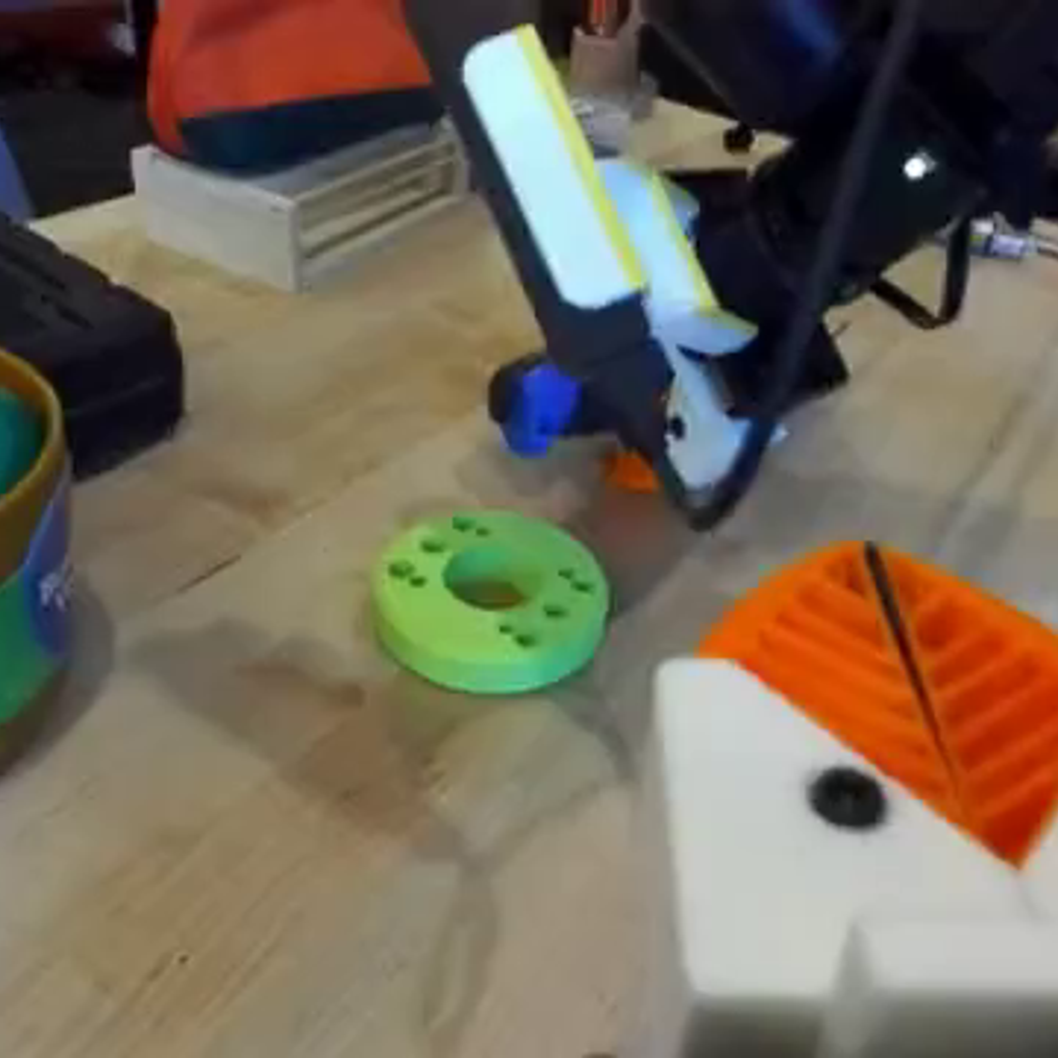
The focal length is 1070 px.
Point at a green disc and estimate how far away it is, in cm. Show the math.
Pixel: (489, 586)
Opposite edges: (377, 602), (606, 602)
Size in the image = 606 − 377 = 229 px
Physical size ≈ 8.4 cm
Distance from the camera = focal length × physical size ÷ size in the image = 1070 × 8.4 ÷ 229 = 39.2 cm
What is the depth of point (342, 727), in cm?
36.3
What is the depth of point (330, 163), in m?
0.63
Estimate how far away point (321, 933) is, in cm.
30.3
